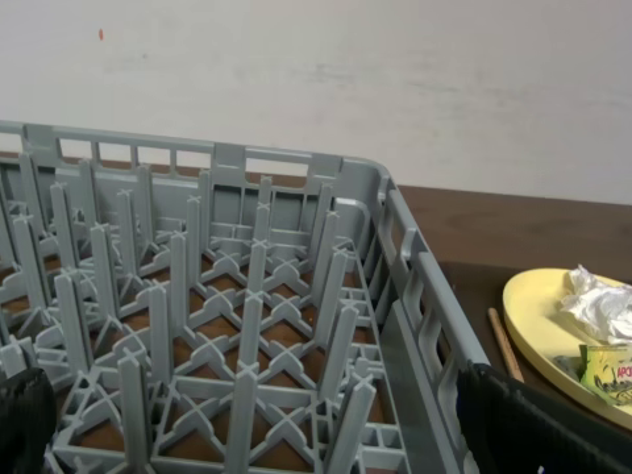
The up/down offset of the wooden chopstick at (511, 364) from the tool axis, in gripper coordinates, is 6.0 in down.
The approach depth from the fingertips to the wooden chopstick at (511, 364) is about 6.9 in.
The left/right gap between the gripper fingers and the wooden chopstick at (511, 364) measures 7.6 in to the right.
